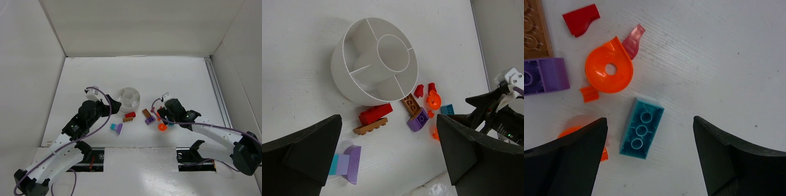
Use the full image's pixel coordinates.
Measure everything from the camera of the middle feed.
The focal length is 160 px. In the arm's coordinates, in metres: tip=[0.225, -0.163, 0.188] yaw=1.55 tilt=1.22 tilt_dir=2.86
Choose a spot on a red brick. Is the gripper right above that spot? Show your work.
Red brick: at (375, 113)
Going straight down, the gripper lands at: (334, 129)
Gap right in the picture ≈ 0.068 m
Gap up in the picture ≈ 0.030 m
Picture right, in the arm's axes = (cos(yaw), sin(yaw)) = (cos(1.55), sin(1.55)) = (0.021, 1.000)
Picture up, in the arm's axes = (-sin(yaw), cos(yaw)) = (-1.000, 0.021)
Move = gap right · picture right + gap up · picture up = 0.068 · (0.021, 1.000) + 0.030 · (-1.000, 0.021) = (-0.029, 0.069) m
Target = tip + move = (0.225, -0.163) + (-0.029, 0.069) = (0.196, -0.094) m
Distance to move = √((-0.029)² + 0.069²) = 0.075 m
Lined up (within 0.02 m)? 0.075 ≥ 0.02, so no
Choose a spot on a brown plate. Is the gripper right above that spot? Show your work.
Brown plate: at (370, 126)
Going straight down, the gripper lands at: (334, 129)
Gap right in the picture ≈ 0.059 m
Gap up in the picture ≈ 0.006 m
Picture right, in the arm's axes = (cos(yaw), sin(yaw)) = (cos(1.55), sin(1.55)) = (0.021, 1.000)
Picture up, in the arm's axes = (-sin(yaw), cos(yaw)) = (-1.000, 0.021)
Move = gap right · picture right + gap up · picture up = 0.059 · (0.021, 1.000) + 0.006 · (-1.000, 0.021) = (-0.005, 0.059) m
Target = tip + move = (0.225, -0.163) + (-0.005, 0.059) = (0.220, -0.104) m
Distance to move = √((-0.005)² + 0.059²) = 0.059 m
Lined up (within 0.02 m)? 0.059 ≥ 0.02, so no
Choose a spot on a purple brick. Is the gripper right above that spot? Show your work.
Purple brick: at (418, 120)
Going straight down, the gripper lands at: (334, 129)
Gap right in the picture ≈ 0.195 m
Gap up in the picture ≈ 0.028 m
Picture right, in the arm's axes = (cos(yaw), sin(yaw)) = (cos(1.55), sin(1.55)) = (0.021, 1.000)
Picture up, in the arm's axes = (-sin(yaw), cos(yaw)) = (-1.000, 0.021)
Move = gap right · picture right + gap up · picture up = 0.195 · (0.021, 1.000) + 0.028 · (-1.000, 0.021) = (-0.024, 0.196) m
Target = tip + move = (0.225, -0.163) + (-0.024, 0.196) = (0.201, 0.033) m
Distance to move = √((-0.024)² + 0.196²) = 0.197 m
Lined up (within 0.02 m)? 0.197 ≥ 0.02, so no
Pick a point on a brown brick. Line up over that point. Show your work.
Brown brick: at (410, 105)
Going straight down, the gripper lands at: (334, 129)
Gap right in the picture ≈ 0.176 m
Gap up in the picture ≈ 0.065 m
Picture right, in the arm's axes = (cos(yaw), sin(yaw)) = (cos(1.55), sin(1.55)) = (0.021, 1.000)
Picture up, in the arm's axes = (-sin(yaw), cos(yaw)) = (-1.000, 0.021)
Move = gap right · picture right + gap up · picture up = 0.176 · (0.021, 1.000) + 0.065 · (-1.000, 0.021) = (-0.061, 0.177) m
Target = tip + move = (0.225, -0.163) + (-0.061, 0.177) = (0.164, 0.014) m
Distance to move = √((-0.061)² + 0.177²) = 0.187 m
Already lined up (within 0.02 m)? 0.187 ≥ 0.02, so no
